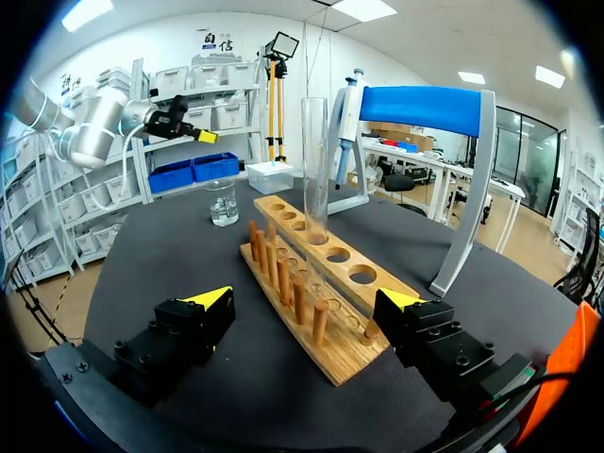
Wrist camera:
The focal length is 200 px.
Along the viewing direction, how far away is point (371, 80)? Answer in m. -> 2.76 m.
Compare the depth of point (359, 221) and point (242, 159). Which is farther? -> Point (242, 159).
How far is point (328, 95) from where the picture was taken? Answer in m. -> 2.48 m.
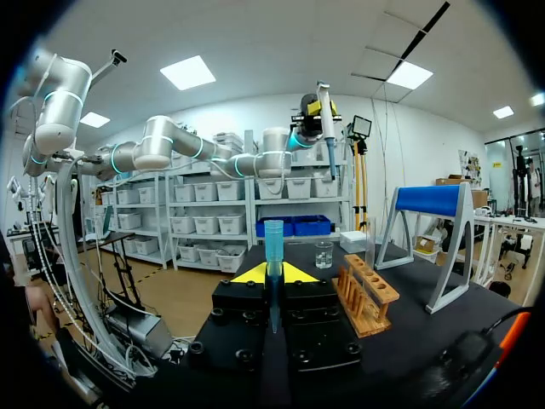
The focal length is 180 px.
Along the viewing direction, how far away is point (175, 98)? Answer in m. -> 2.26 m.
Compare the depth of point (296, 228) and point (204, 144). Which is farther? -> Point (296, 228).
How far is point (249, 91) from where the picture was taken? Answer in m. -> 2.44 m.
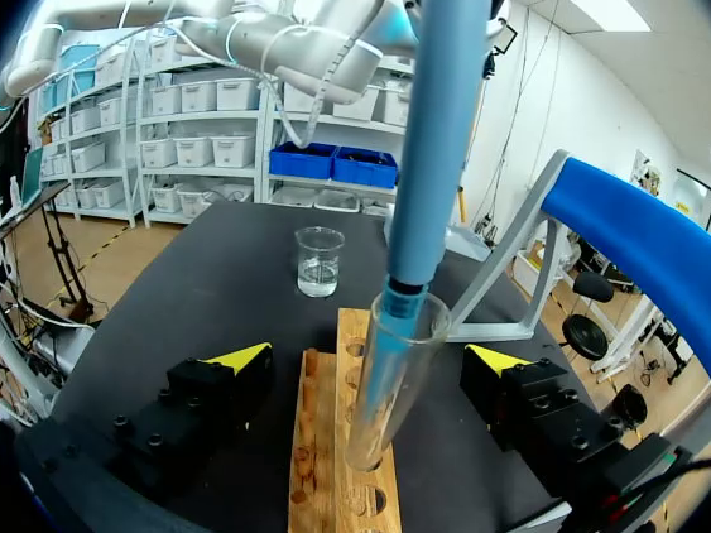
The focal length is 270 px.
Along the viewing direction, how far away is point (229, 75)? Answer in m. -> 1.58 m.
Compare the depth of point (483, 443) and point (335, 206). Which is farther? -> Point (335, 206).
How far is point (207, 185) from where the picture was taken? Answer in m. -> 1.89 m.
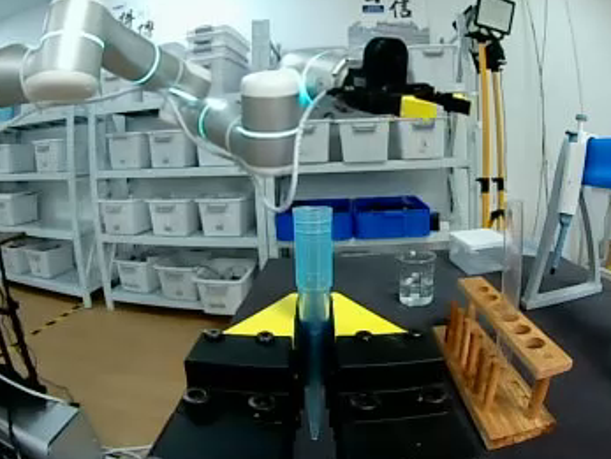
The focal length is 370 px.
Along the viewing direction, how far away is point (520, 229)? Answer in m. -> 0.32 m.
How far is point (198, 315) from where the picture was taken? Answer in m. -> 2.31 m.
